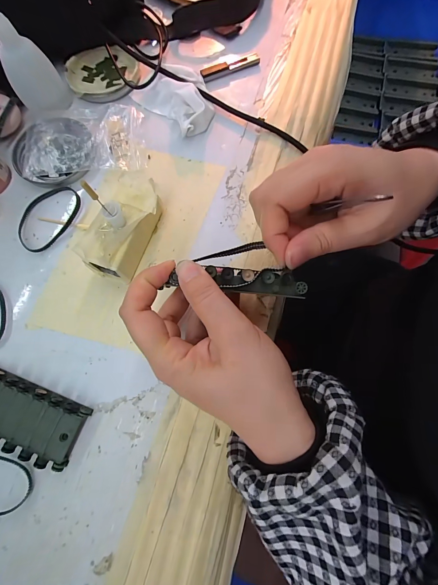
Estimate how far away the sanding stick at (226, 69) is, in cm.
30.1
